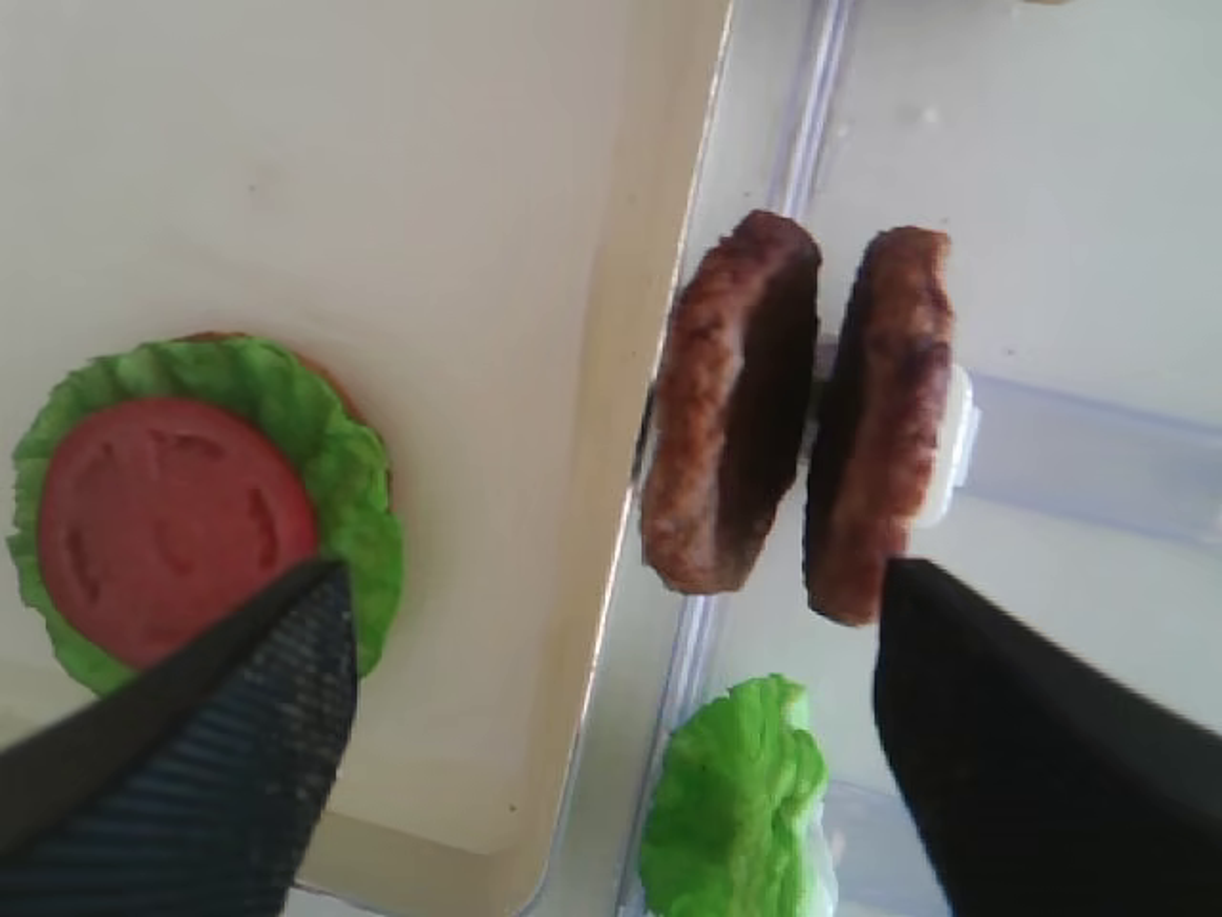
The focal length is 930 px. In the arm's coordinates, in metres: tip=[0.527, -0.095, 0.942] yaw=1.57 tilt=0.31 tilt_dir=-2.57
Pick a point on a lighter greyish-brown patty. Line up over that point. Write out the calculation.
Lighter greyish-brown patty: at (713, 440)
Spot straight below the gripper: (667, 512)
Gap right in the image ≈ 0.009 m
Gap up in the image ≈ 0.016 m
Image right, in the arm's axes = (cos(yaw), sin(yaw)) = (cos(1.57), sin(1.57)) = (0.001, 1.000)
Image up, in the arm's axes = (-sin(yaw), cos(yaw)) = (-1.000, 0.001)
Move = gap right × image right + gap up × image up = 0.009 × (0.001, 1.000) + 0.016 × (-1.000, 0.001) = (-0.016, 0.009) m
New position = tip + move = (0.527, -0.095) + (-0.016, 0.009) = (0.511, -0.086) m
Length of the move = √((-0.016)² + 0.009²) = 0.018 m
Lined up to begin with (within 0.02 m)? 0.018 < 0.02, so yes
